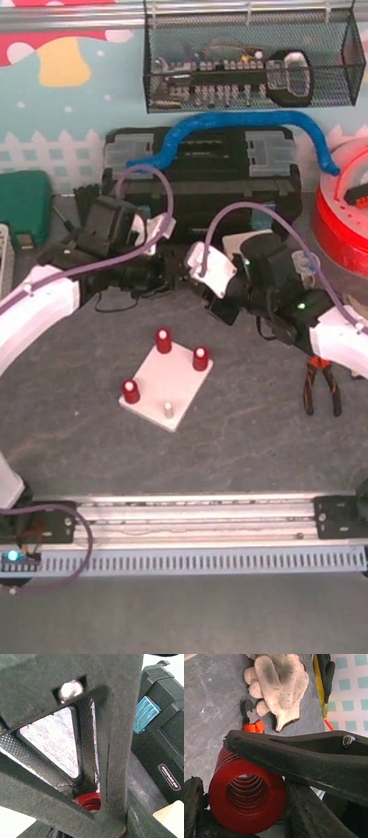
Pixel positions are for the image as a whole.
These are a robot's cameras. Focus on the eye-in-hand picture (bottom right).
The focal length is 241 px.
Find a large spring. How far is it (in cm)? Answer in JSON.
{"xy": [246, 795], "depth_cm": 10.0}
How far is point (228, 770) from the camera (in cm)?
9.1
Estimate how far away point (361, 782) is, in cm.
8.4
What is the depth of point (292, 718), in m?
0.48
